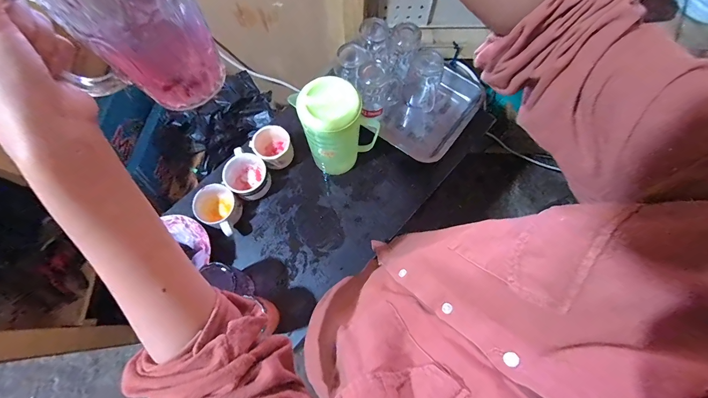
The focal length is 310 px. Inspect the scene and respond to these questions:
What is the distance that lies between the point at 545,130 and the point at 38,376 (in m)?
1.745

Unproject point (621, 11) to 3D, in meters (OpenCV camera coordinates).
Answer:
(0.174, -0.122, 0.205)

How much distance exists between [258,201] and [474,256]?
511 millimetres

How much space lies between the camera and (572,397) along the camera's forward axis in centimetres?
17.5

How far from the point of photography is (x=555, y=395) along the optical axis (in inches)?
7.16

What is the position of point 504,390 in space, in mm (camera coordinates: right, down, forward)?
(99, 126, 207)

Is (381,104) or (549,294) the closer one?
(549,294)

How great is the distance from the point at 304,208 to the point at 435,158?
0.299 metres

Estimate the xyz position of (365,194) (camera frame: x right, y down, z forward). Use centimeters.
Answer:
(2.5, -0.9, 68.8)

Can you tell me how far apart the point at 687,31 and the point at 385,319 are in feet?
4.367

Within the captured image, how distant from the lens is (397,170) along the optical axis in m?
0.687

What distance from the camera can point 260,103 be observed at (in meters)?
0.791

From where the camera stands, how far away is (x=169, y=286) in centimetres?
22.4

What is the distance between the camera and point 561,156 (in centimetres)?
27.5

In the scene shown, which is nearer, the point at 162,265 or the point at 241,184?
the point at 162,265

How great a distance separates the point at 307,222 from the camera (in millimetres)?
670

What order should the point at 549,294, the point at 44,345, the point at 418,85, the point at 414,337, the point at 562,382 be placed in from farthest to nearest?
the point at 418,85 → the point at 44,345 → the point at 414,337 → the point at 549,294 → the point at 562,382

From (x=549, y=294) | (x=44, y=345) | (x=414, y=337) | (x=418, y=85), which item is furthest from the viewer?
(x=418, y=85)

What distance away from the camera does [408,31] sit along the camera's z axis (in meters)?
0.681

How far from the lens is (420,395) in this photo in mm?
228

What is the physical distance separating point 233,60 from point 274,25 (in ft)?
0.522

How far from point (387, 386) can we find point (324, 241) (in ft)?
1.451

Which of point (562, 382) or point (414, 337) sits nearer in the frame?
point (562, 382)
